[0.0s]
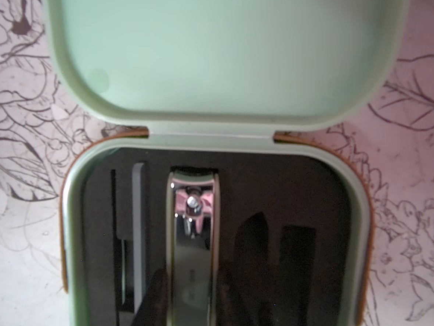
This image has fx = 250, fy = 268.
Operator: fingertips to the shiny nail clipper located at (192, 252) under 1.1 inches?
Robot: Yes.
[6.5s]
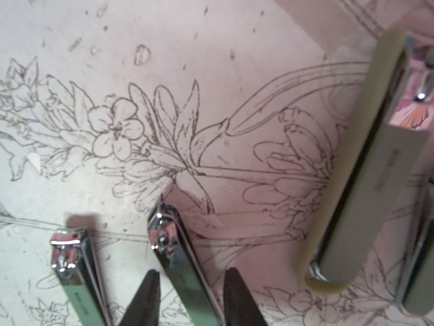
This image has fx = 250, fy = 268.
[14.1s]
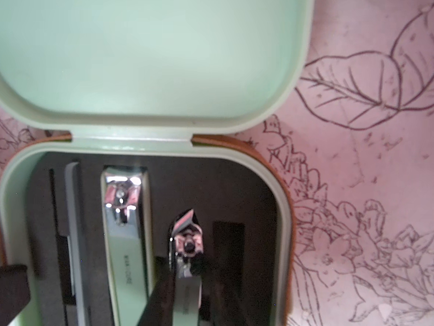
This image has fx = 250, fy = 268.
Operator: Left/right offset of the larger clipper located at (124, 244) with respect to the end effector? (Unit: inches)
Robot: Left by 1.0 inches.
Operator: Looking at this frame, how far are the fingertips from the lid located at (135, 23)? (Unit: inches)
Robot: 3.5 inches.
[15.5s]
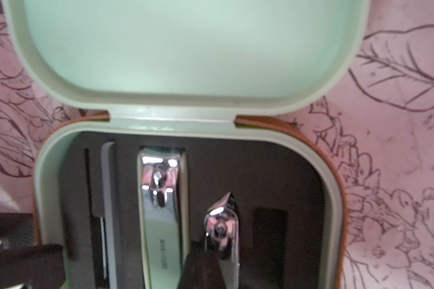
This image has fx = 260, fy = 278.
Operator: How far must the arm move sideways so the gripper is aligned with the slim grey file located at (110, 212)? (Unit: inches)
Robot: Left by 1.4 inches.
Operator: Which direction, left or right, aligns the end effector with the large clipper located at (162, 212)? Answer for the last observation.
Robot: Left.
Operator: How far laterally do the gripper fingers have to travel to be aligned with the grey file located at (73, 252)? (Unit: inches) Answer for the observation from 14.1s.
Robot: Left by 1.9 inches.
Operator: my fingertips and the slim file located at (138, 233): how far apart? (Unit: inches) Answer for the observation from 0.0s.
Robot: 1.1 inches.
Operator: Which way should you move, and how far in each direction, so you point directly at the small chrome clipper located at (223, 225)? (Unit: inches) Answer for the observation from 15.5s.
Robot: Right by 0.3 inches / up by 0.6 inches.
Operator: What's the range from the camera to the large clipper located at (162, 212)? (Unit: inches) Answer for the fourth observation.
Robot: 3.7 inches.
